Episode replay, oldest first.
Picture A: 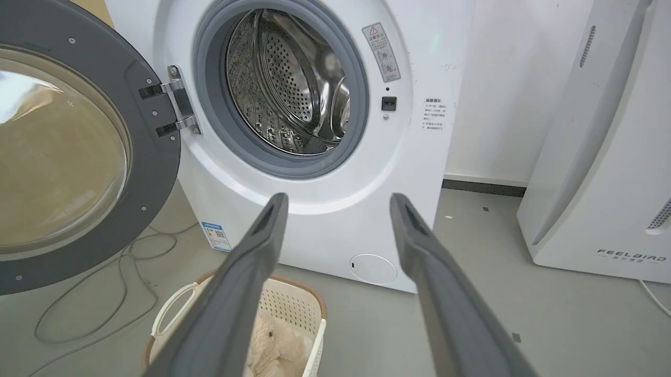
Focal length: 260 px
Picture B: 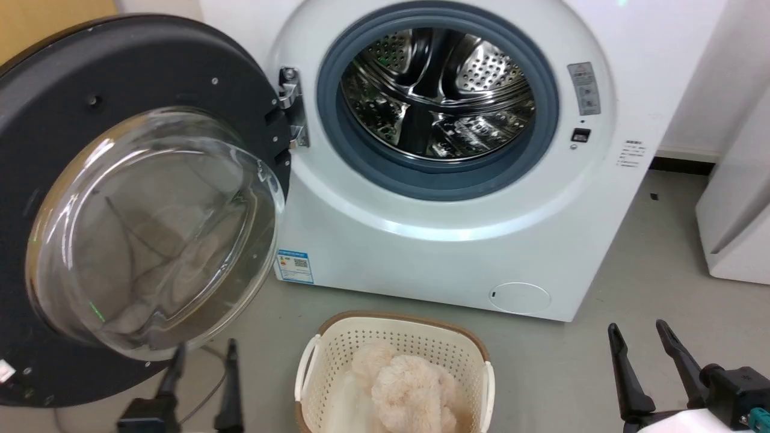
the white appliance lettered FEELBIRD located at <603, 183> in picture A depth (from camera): 19 inches
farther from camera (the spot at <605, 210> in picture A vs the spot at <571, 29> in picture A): The spot at <571, 29> in picture A
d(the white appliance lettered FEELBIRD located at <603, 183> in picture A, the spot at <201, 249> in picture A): 41 inches
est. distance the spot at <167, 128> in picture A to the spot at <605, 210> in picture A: 36 inches
